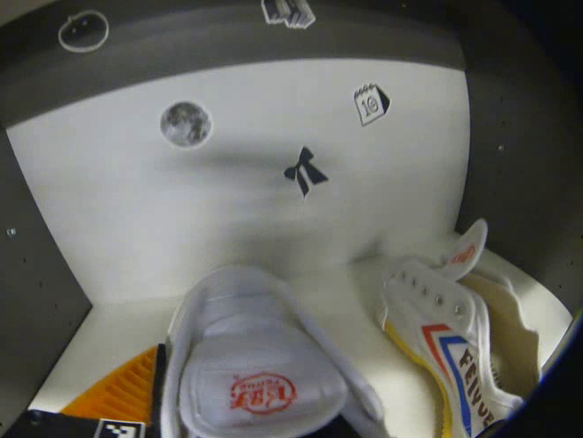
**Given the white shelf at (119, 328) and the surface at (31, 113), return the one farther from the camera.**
the white shelf at (119, 328)

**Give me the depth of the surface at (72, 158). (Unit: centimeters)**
about 17.0 cm

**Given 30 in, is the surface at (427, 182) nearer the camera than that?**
yes

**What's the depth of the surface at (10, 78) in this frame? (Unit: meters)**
about 0.114 m

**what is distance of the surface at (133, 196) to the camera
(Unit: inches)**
about 8.1 in

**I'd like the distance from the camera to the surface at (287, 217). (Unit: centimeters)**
about 26.8 cm

